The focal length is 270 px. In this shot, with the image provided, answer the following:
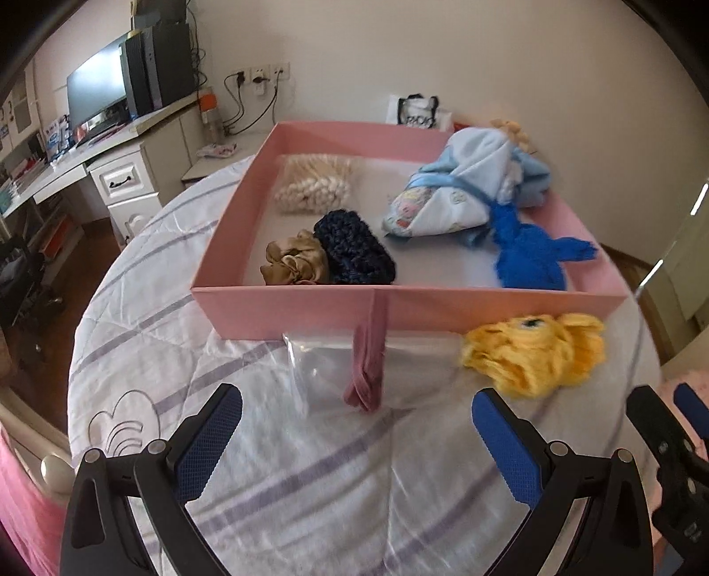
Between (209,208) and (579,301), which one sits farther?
(209,208)

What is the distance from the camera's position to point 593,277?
0.565 feet

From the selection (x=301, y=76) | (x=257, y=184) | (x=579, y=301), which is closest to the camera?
(x=579, y=301)

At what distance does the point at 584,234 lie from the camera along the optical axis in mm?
179

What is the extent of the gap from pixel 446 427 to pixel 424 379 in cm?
2.8

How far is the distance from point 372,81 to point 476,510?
1.324 metres

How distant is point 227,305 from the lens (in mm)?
121

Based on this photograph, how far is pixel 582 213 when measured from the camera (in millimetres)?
1340

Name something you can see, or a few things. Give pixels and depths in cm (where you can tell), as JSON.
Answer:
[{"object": "striped white cloth", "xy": [310, 465], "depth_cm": 11.0}, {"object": "clear plastic bag", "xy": [324, 359]}, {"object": "white desk", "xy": [89, 164]}, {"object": "mauve band", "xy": [368, 355]}, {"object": "gold scrunchie", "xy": [293, 264], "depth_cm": 14.4}, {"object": "pink box", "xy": [337, 310], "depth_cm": 12.5}]

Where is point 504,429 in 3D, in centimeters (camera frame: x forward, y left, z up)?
(7.7, -4.9, -3.9)

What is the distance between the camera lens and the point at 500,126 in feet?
3.033

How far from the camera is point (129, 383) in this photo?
0.119 m

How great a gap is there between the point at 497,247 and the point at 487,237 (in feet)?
0.067

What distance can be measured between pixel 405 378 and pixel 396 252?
9.2 cm

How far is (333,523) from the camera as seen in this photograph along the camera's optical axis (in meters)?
0.095

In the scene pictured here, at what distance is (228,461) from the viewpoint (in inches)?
4.19

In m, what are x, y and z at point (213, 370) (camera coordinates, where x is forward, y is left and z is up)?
(0.133, 0.077, -0.032)

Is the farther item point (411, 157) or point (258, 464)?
point (411, 157)
